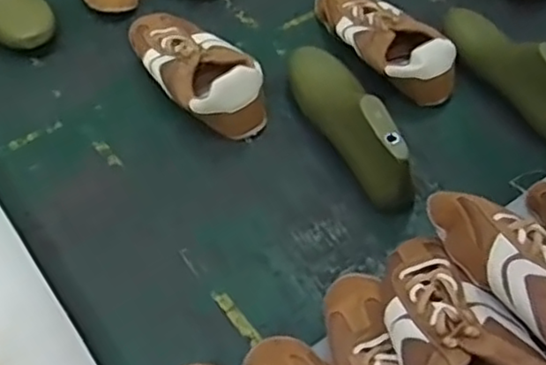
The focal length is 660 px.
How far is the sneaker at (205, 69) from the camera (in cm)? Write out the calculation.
Edges: (131, 23), (267, 120)
Real size across the line of sight ≈ 20.6 cm
Apparent size = √((267 - 131)² + (120 - 23)²) = 167 px
Distance from the camera = focal length · real size / apparent size = 660 · 20.6 / 167 = 81.4 cm
